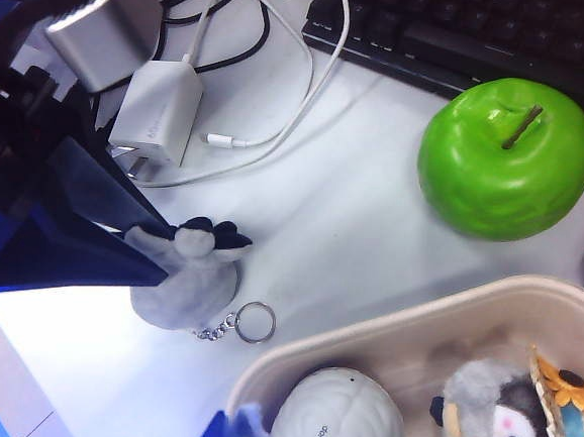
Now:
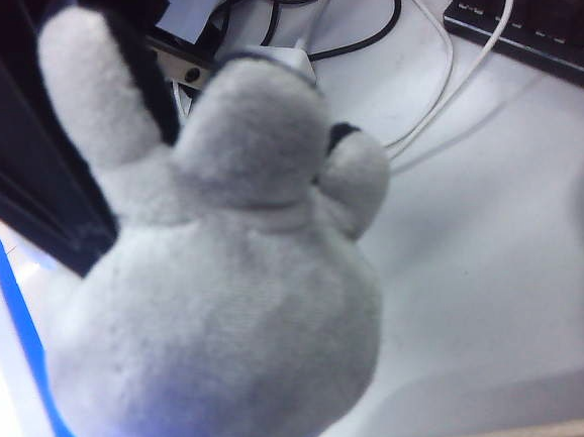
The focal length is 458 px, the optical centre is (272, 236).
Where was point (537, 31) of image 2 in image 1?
[371, 42]
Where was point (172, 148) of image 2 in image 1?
moved
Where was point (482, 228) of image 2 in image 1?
[345, 198]
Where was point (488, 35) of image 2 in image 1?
[335, 46]
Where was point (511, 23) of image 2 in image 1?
[353, 37]
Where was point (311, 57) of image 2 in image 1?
[197, 69]
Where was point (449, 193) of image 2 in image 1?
[319, 174]
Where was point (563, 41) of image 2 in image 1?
[390, 50]
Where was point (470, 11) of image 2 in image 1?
[321, 28]
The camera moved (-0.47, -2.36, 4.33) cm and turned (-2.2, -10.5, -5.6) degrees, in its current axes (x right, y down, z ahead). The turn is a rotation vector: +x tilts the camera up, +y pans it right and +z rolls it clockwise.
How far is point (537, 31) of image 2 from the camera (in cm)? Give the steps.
Match in image 1: (371, 42)
Lens distortion: small
Corrected for the turn = (371, 42) rotated by (2.2, 10.5, 5.6) degrees = (488, 23)
Parallax in x = 488 - 537 = -49 px
Pixels from centre = 488 - 272 = 216 px
Depth = (focal length * move right - pixels from centre * move ahead) / parallax = (458 * (-0.47) - 216 * 4.33) / (-49) = (-215.26 - 935.28) / (-49) = -1150.54 / (-49) = 23.5 cm
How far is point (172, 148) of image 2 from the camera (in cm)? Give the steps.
Match in image 1: it moved, so can't triangulate
Depth by eye: about 6.3 cm
